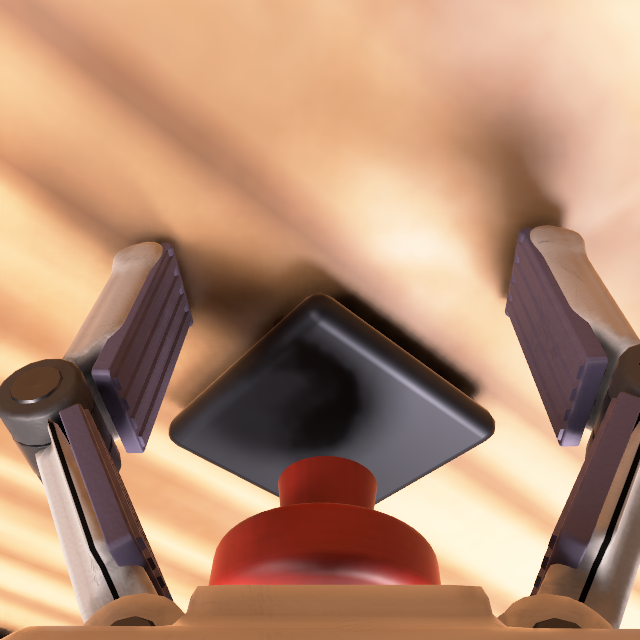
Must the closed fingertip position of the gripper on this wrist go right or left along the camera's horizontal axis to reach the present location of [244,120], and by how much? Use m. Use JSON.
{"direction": "left", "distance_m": 0.022}

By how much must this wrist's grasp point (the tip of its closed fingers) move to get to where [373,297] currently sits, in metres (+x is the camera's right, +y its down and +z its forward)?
(0.008, 0.001, 0.012)

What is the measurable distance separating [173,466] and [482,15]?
0.162 meters

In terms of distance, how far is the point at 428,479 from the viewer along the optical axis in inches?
7.77

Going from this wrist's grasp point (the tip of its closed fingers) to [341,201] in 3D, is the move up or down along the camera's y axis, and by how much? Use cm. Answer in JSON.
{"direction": "up", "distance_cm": 2.0}

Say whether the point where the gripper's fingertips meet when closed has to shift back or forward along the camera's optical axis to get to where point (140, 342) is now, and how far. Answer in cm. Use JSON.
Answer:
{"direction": "back", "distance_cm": 2.1}

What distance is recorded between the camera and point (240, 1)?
10.5 cm

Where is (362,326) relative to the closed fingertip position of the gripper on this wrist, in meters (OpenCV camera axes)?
(0.005, 0.008, 0.004)

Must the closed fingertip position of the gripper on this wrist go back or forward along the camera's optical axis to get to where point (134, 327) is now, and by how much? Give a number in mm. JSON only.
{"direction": "back", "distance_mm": 22}

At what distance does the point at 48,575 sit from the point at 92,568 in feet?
0.681

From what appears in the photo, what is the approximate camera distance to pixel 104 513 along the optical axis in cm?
8.0

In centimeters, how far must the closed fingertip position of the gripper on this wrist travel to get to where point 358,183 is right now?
2.5

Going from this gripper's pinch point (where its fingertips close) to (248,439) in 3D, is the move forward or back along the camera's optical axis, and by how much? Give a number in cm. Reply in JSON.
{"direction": "forward", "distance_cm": 2.7}

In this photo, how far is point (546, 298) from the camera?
11.3 cm

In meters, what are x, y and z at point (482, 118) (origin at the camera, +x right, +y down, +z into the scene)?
(0.033, -0.042, 0.118)

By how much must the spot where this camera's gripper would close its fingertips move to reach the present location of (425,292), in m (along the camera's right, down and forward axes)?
(0.021, 0.000, 0.010)

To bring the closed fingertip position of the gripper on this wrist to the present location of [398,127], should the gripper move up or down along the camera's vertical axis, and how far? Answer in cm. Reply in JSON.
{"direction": "up", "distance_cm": 3.3}

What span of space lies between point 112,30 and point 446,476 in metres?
0.162

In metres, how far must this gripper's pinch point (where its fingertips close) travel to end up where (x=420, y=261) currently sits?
0.021

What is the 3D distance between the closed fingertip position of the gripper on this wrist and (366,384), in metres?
0.027
